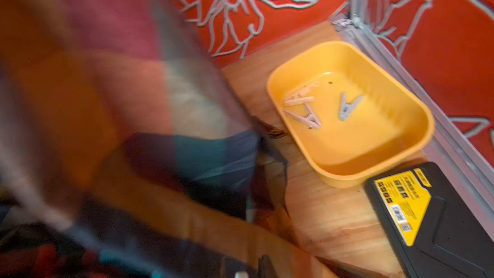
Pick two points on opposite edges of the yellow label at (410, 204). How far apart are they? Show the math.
Actual size: about 5.2 cm
Edge pixels: (390, 214), (430, 196)
Apparent size = sqrt((430 - 390)^2 + (214 - 196)^2) = 44 px
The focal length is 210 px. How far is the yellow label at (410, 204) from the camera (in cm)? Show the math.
Depth = focal length * actual size / apparent size = 210 * 5.2 / 44 = 24.8 cm
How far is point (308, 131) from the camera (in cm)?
37.7
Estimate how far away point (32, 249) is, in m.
0.29
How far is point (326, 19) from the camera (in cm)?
53.6
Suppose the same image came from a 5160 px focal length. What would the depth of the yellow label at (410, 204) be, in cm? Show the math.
Depth = focal length * actual size / apparent size = 5160 * 5.2 / 44 = 609.8 cm
